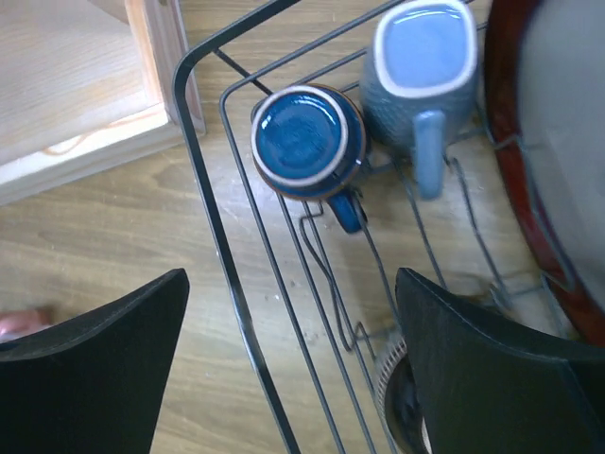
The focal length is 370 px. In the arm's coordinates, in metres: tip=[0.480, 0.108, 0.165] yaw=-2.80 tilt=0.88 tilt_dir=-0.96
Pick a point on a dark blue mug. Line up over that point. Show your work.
Dark blue mug: at (309, 137)
Where the gripper would land: (353, 248)
Offset right in the image ≈ -0.003 m
Offset up in the image ≈ 0.064 m
Image right, in the arm's axes = (cos(yaw), sin(yaw)) = (cos(-2.80), sin(-2.80)) = (-0.942, -0.335)
Image up, in the arm's axes = (-sin(yaw), cos(yaw)) = (0.335, -0.942)
Move = offset right * image right + offset up * image up = -0.003 * (-0.942, -0.335) + 0.064 * (0.335, -0.942) = (0.024, -0.059) m
Target = tip + move = (0.480, 0.108) + (0.024, -0.059) = (0.504, 0.049) m
Distance to move = sqrt(0.024^2 + (-0.059)^2) = 0.064 m
Lined up before moving (within 0.02 m)? 0.064 >= 0.02, so no
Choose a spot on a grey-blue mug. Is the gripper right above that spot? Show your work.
Grey-blue mug: at (419, 78)
Where the gripper would land: (353, 248)
Offset right in the image ≈ 0.049 m
Offset up in the image ≈ 0.085 m
Image right, in the arm's axes = (cos(yaw), sin(yaw)) = (cos(-2.80), sin(-2.80)) = (-0.942, -0.335)
Image up, in the arm's axes = (-sin(yaw), cos(yaw)) = (0.335, -0.942)
Move = offset right * image right + offset up * image up = 0.049 * (-0.942, -0.335) + 0.085 * (0.335, -0.942) = (-0.018, -0.096) m
Target = tip + move = (0.480, 0.108) + (-0.018, -0.096) = (0.462, 0.012) m
Distance to move = sqrt((-0.018)^2 + (-0.096)^2) = 0.098 m
Lined up (within 0.02 m)? 0.098 >= 0.02, so no
